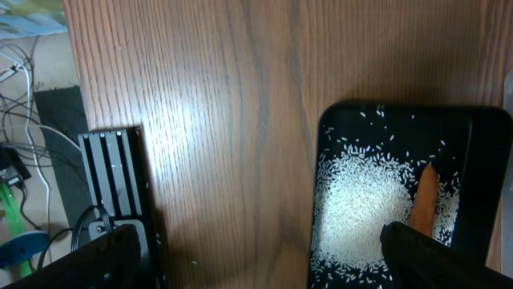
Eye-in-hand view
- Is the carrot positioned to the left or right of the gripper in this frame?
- Right.
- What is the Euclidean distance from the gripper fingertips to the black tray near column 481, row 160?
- Approx. 30.3 cm.
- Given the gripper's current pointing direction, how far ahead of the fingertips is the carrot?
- Approx. 16.2 cm.
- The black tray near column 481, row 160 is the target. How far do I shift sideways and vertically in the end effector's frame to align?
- 24.1 cm to the right, 6.5 cm down.
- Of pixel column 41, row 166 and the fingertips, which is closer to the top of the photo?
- Pixel column 41, row 166.
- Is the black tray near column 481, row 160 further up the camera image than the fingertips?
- Yes.
